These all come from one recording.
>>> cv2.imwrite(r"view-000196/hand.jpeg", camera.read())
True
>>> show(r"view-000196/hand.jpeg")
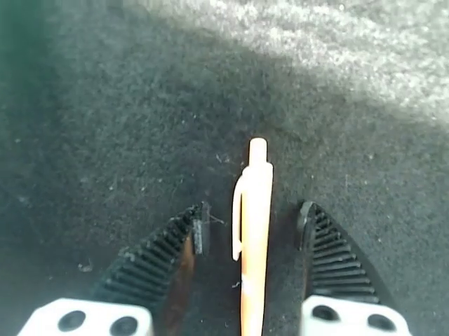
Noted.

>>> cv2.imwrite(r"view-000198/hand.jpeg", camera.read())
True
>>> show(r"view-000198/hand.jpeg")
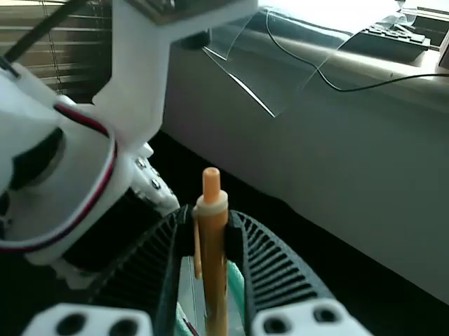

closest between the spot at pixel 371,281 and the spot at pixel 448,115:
the spot at pixel 448,115
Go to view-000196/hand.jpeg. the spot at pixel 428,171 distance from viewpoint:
13 centimetres
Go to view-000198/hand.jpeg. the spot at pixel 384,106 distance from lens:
37 centimetres
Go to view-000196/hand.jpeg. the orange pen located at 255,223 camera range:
14 centimetres
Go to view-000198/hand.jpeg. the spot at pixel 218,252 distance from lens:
13 centimetres
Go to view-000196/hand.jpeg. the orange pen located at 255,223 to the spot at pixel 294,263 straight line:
4 centimetres
